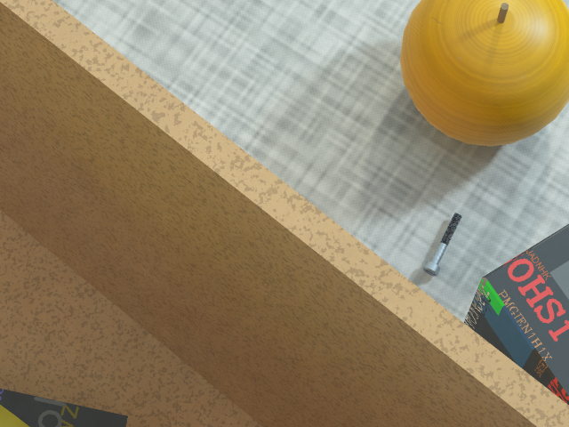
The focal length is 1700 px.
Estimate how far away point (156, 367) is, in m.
0.572
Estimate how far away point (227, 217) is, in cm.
38.6
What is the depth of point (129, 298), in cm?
55.1
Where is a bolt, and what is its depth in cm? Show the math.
Location: (442, 247)
Edge pixels: (428, 274), (459, 213)
Span in the image = sqrt((459 - 428)^2 + (274 - 213)^2) = 68 px
Actual span ≈ 2.5 cm
Depth = focal length * actual span / span in the image = 1700 * 2.5 / 68 = 62.5 cm
